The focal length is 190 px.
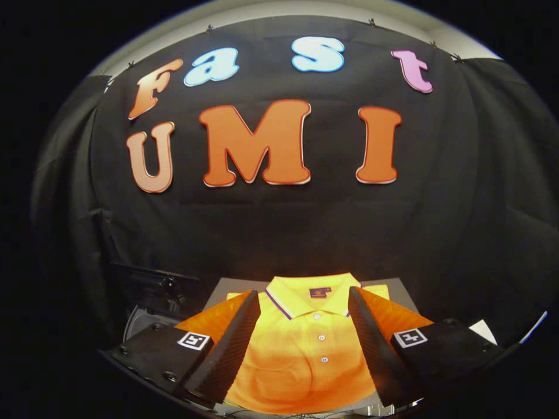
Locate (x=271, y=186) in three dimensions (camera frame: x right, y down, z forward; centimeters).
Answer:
(-2.8, -9.2, 65.4)

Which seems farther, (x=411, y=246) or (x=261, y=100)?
(x=411, y=246)

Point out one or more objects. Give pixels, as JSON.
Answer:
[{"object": "folded yellow shirt", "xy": [306, 348]}]

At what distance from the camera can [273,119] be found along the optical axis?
22.21 inches

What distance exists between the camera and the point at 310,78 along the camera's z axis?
0.490 meters

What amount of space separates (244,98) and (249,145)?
8.25 inches

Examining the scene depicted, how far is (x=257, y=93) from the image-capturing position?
0.533m

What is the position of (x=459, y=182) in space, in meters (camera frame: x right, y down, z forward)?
(0.793, -0.148, 0.531)

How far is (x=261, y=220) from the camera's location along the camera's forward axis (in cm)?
70.6

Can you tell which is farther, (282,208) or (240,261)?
(240,261)

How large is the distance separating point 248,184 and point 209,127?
11.59 inches

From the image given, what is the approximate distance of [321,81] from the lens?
49.1 cm

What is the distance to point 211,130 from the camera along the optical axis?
23.45 inches

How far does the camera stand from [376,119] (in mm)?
518

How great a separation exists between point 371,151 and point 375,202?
22.1cm

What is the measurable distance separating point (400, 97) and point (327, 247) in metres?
0.756

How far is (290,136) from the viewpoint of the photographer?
58.1 cm
